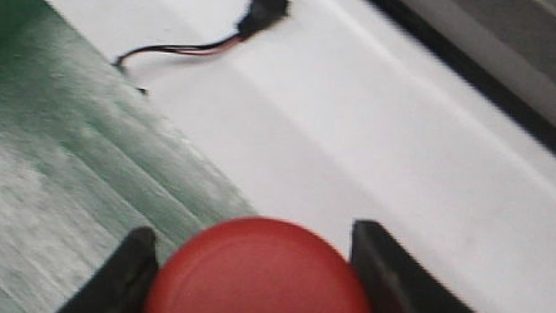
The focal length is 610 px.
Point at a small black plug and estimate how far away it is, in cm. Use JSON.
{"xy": [269, 5], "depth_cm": 39.1}
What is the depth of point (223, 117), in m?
0.366
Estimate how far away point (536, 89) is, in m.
0.367
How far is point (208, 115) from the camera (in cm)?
36.6
